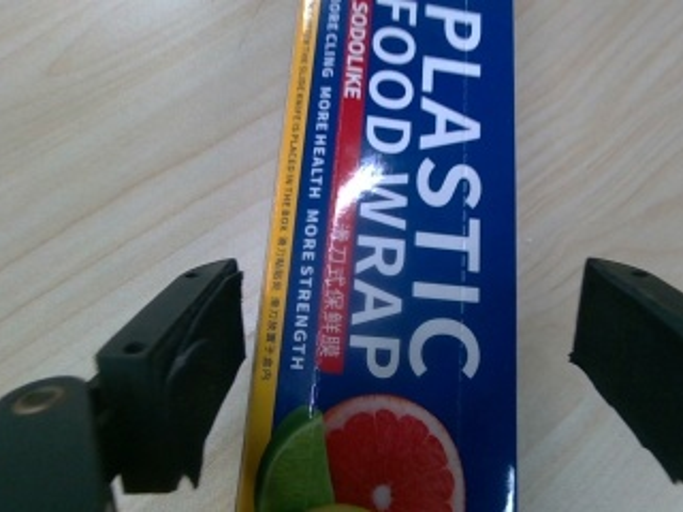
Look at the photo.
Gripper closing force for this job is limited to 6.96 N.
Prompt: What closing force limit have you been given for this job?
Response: My closing force limit is 6.96 N.

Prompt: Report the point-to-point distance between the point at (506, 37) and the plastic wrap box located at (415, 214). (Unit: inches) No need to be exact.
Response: 2

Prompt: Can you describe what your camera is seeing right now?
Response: A long blue, red and yellow box of plastic food wrap lies on a light wood-grain surface between my two black gripper fingers.

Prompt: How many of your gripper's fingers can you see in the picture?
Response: Two

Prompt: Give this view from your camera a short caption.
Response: Food wrap box between gripper fingers

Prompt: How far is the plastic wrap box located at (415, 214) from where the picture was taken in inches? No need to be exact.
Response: 4

